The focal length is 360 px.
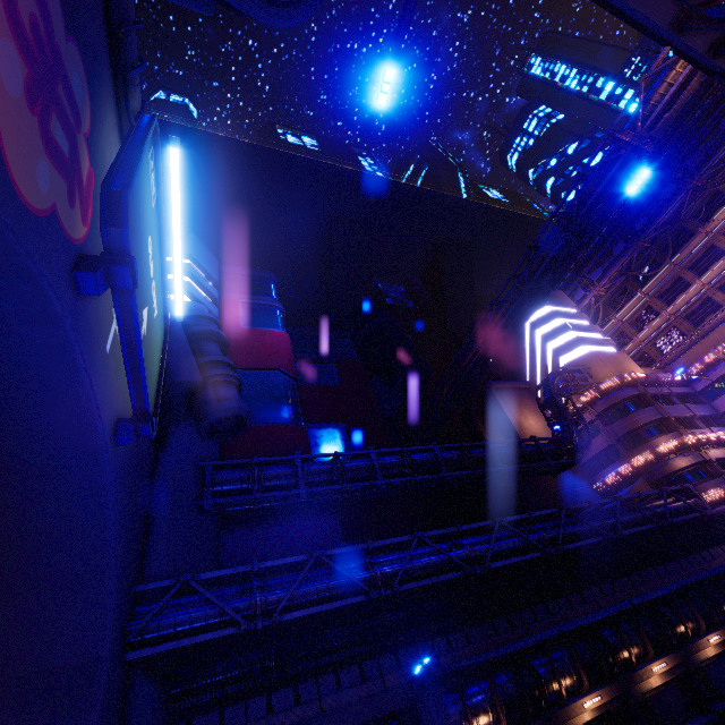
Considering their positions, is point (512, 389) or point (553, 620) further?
point (512, 389)

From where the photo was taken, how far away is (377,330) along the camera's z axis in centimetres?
5497

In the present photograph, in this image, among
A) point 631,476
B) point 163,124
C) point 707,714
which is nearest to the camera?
point 707,714

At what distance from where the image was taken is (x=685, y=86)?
19.3 meters

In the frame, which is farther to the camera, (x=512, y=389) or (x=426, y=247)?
(x=426, y=247)

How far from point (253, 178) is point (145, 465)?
58282 mm

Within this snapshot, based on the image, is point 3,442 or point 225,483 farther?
point 225,483

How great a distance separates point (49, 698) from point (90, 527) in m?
3.95

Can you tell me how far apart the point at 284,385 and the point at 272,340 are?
4.97 metres

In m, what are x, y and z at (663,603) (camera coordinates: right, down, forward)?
(17.05, 13.64, 20.55)

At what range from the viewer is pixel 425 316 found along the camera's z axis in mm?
77000

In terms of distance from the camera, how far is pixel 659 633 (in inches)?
770

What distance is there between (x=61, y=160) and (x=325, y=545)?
20167 mm

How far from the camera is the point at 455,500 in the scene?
48.1 metres

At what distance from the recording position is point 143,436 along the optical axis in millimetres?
10680

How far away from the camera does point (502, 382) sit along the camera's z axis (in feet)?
151

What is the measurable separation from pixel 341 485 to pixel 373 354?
31.9 metres

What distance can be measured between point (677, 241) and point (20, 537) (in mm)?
70052

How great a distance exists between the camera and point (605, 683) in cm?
1722

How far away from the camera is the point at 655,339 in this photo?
52.5m

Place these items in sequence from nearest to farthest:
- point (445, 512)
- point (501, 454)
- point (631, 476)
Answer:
point (501, 454), point (631, 476), point (445, 512)

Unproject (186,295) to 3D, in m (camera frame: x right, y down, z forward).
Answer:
(-13.67, -5.23, 28.14)

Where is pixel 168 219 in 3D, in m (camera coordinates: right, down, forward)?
(-32.76, -24.16, 61.12)
